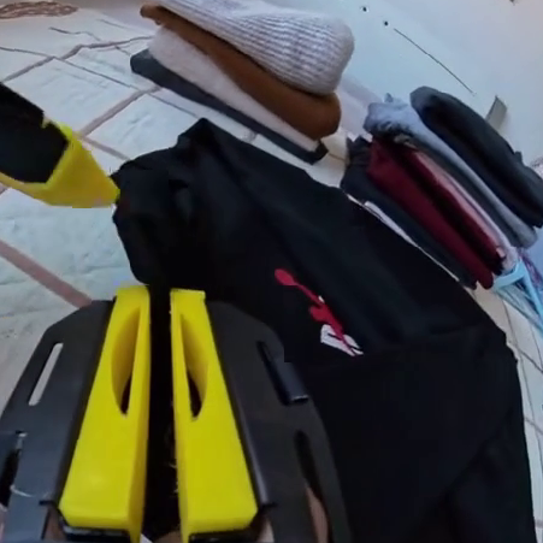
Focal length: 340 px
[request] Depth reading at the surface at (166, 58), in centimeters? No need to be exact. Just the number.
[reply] 52
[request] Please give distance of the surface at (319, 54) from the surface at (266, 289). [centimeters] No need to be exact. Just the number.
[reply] 39
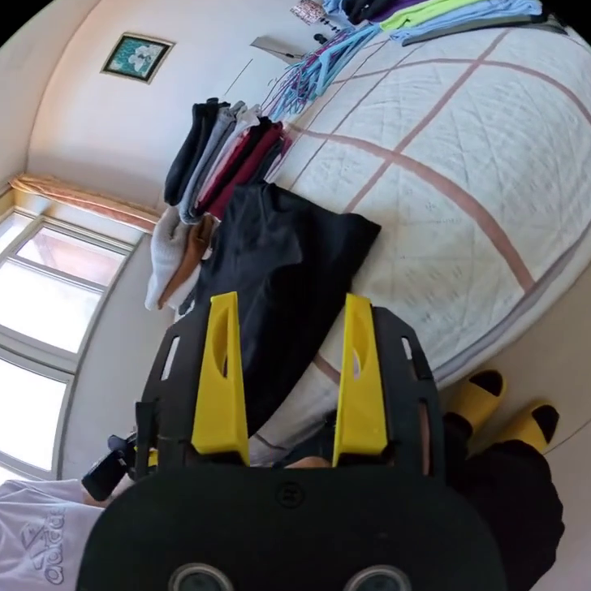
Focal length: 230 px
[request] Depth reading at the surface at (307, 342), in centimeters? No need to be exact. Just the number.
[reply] 21
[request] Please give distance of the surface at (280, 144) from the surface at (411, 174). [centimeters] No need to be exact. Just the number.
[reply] 47
